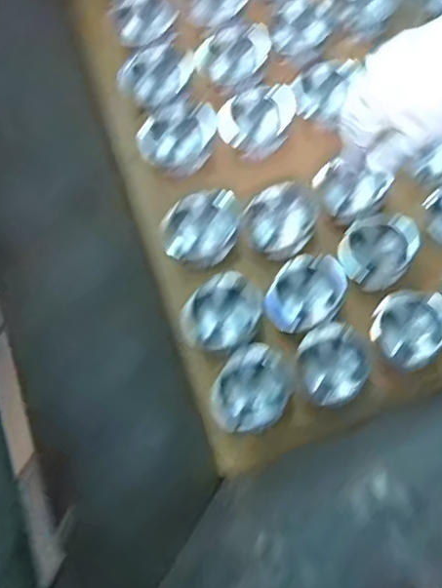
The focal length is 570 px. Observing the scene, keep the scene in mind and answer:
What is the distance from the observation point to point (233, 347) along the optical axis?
614mm

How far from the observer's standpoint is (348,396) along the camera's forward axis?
587 mm

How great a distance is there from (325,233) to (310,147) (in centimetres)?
10.5

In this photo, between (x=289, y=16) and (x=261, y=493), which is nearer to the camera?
(x=289, y=16)

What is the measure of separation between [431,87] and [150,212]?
0.39 m

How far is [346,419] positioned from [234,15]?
18.55 inches

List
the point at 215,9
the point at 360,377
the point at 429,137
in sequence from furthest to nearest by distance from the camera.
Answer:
the point at 215,9 > the point at 360,377 > the point at 429,137

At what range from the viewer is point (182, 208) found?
0.63 meters

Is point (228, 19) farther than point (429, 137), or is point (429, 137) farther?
point (228, 19)

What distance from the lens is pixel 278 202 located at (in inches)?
24.33

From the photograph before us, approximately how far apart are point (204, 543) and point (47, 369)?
0.546ft

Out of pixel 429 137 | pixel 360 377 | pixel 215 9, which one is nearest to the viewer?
pixel 429 137

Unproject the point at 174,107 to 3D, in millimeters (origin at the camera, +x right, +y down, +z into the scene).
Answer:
(-54, -216, 647)

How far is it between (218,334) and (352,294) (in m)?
0.15

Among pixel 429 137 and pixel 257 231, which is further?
pixel 257 231

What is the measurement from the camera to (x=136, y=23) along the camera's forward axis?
670mm

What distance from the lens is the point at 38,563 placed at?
0.27 meters

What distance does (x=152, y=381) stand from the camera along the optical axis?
1.751 ft

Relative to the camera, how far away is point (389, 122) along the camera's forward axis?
1.250 ft

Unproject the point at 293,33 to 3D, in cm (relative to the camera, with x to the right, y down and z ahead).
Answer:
(8.6, -31.0, 63.8)

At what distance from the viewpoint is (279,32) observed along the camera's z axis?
64.0 centimetres

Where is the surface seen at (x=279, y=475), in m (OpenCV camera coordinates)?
(0.073, 0.205, 0.721)

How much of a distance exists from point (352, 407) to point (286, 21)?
444 mm
